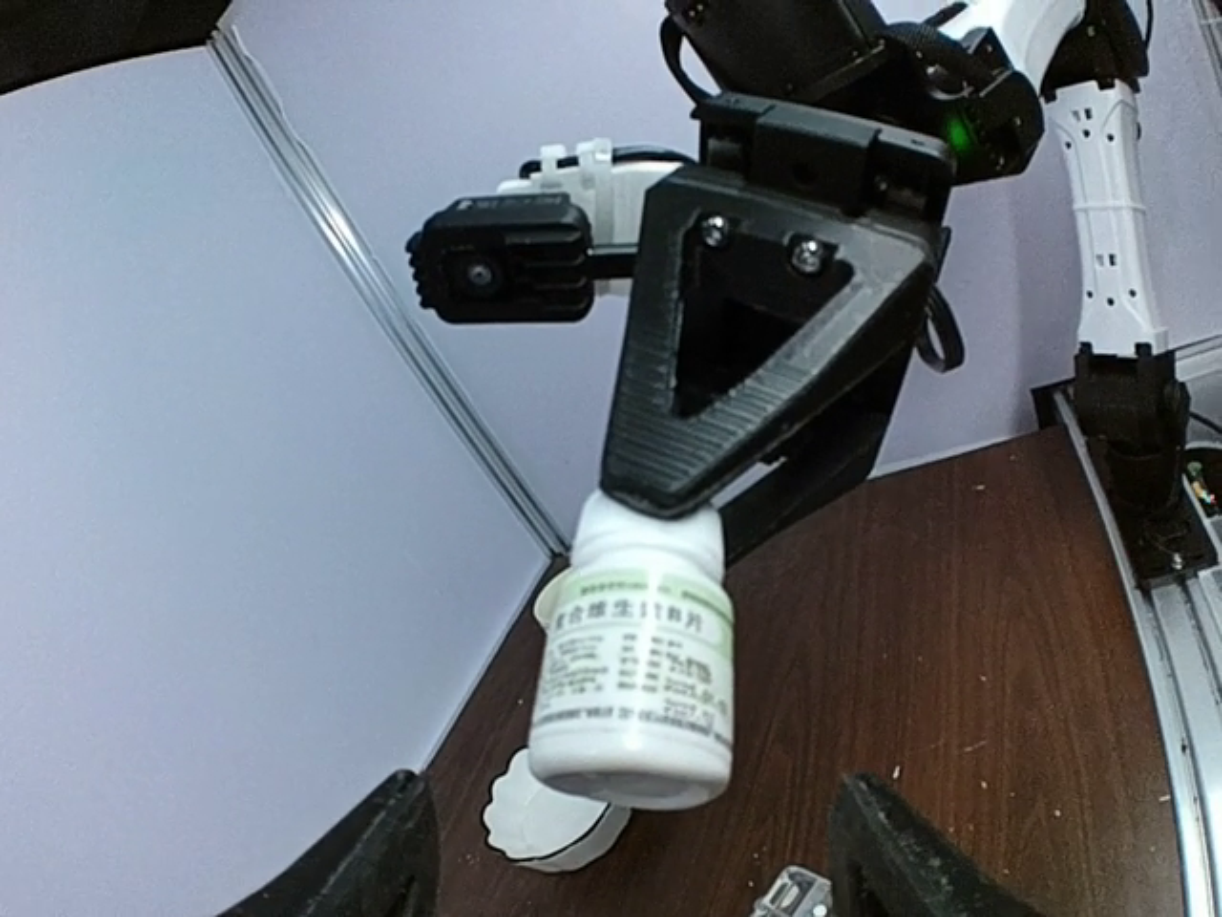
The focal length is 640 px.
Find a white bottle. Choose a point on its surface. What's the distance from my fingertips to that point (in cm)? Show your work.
Where the fingertips would meet: pixel (636, 810), depth ≈ 9.3 cm
White bottle: pixel (634, 698), depth ≈ 8.1 cm
Forward = object depth - fingertip depth = 8.1 - 9.3 = -1.2 cm
Right of the fingertips ≈ 0.0 cm
Down from the fingertips ≈ -2.4 cm
Distance = √(forward² + right² + down²) = √((-1.2)² + 0.0² + (-2.4)²) = 2.7 cm
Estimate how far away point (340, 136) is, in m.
0.713
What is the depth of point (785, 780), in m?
0.430
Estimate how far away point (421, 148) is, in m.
0.692
